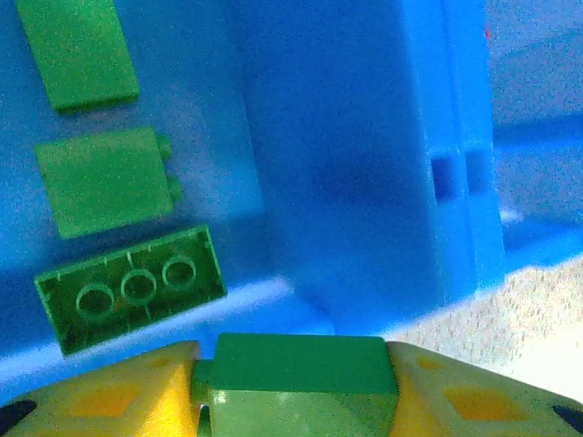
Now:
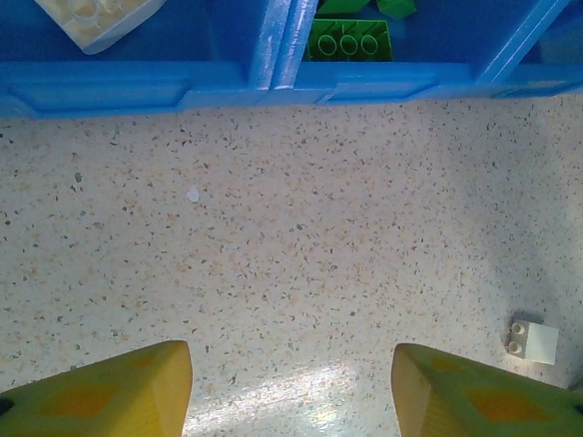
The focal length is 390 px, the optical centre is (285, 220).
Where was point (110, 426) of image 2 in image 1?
on the gripper
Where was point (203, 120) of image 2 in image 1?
out of view
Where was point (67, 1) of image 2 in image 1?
out of view
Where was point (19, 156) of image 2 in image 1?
out of view
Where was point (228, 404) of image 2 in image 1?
out of view
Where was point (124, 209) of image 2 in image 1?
out of view
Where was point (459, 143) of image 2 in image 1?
hidden
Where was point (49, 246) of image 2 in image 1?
out of view
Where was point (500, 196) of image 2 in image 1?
hidden
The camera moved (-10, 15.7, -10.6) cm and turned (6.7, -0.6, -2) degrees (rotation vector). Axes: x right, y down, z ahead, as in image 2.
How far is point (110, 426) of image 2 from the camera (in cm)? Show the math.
Same point in image 1: it moves with the camera, so can't triangulate
Depth by eye ~ 5.7 cm
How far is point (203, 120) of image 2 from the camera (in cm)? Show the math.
Same point in image 1: out of view, so can't triangulate
Depth by eye ~ 24.0 cm
